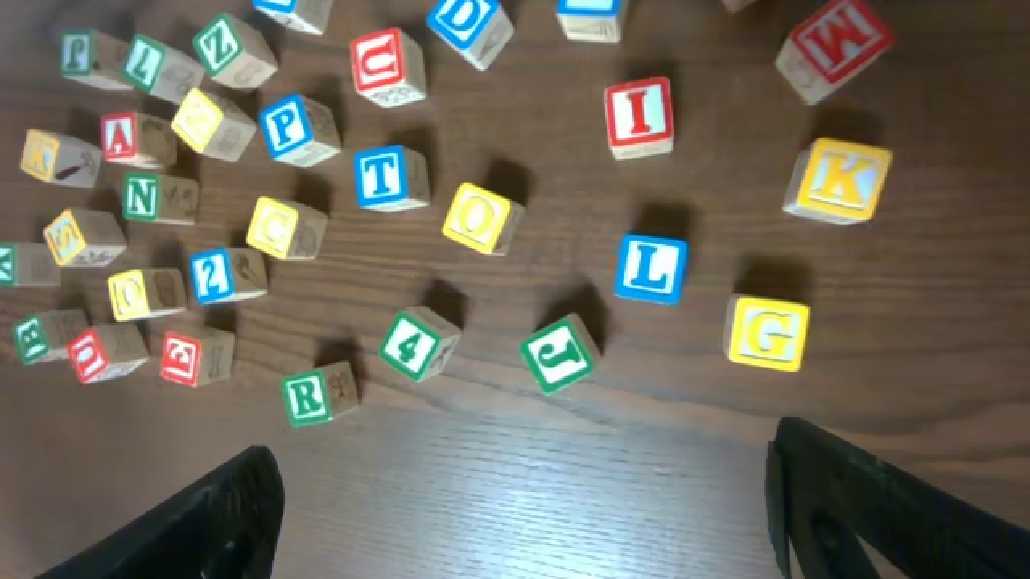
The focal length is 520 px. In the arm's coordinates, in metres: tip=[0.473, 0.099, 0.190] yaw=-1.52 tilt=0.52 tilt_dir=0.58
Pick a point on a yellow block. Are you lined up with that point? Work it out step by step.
Yellow block: at (770, 320)
Going straight down, the gripper lands at: (610, 358)
Gap right in the picture ≈ 0.073 m
Gap up in the picture ≈ 0.023 m
Picture right, in the arm's axes = (cos(yaw), sin(yaw)) = (cos(-1.52), sin(-1.52)) = (0.051, -0.999)
Picture up, in the arm's axes = (-sin(yaw), cos(yaw)) = (0.999, 0.051)
Move = gap right * picture right + gap up * picture up = 0.073 * (0.051, -0.999) + 0.023 * (0.999, 0.051) = (0.027, -0.072) m
Goal = tip + move = (0.473, 0.099) + (0.027, -0.072) = (0.500, 0.027) m
Length of the move = sqrt(0.027^2 + (-0.072)^2) = 0.077 m
Lined up (within 0.02 m)? 0.077 >= 0.02, so no
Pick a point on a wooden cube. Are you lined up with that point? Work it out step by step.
Wooden cube: at (84, 235)
Going straight down, the gripper lands at: (610, 358)
Gap right in the picture ≈ -0.346 m
Gap up in the picture ≈ 0.070 m
Picture right, in the arm's axes = (cos(yaw), sin(yaw)) = (cos(-1.52), sin(-1.52)) = (0.051, -0.999)
Picture up, in the arm's axes = (-sin(yaw), cos(yaw)) = (0.999, 0.051)
Move = gap right * picture right + gap up * picture up = -0.346 * (0.051, -0.999) + 0.070 * (0.999, 0.051) = (0.052, 0.349) m
Goal = tip + move = (0.473, 0.099) + (0.052, 0.349) = (0.525, 0.448) m
Length of the move = sqrt(0.052^2 + 0.349^2) = 0.353 m
Lined up (within 0.02 m)? 0.353 >= 0.02, so no
